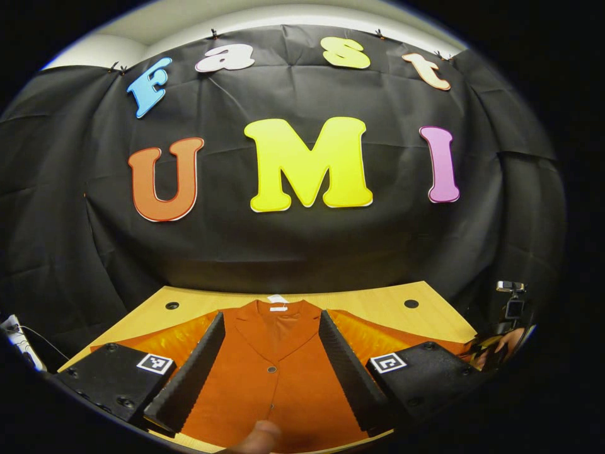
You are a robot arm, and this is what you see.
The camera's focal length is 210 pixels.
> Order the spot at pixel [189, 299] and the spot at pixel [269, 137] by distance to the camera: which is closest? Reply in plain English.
That's the spot at pixel [269, 137].
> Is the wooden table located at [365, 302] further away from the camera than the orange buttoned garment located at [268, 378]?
yes
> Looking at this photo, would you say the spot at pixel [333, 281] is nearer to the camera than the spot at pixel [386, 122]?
no
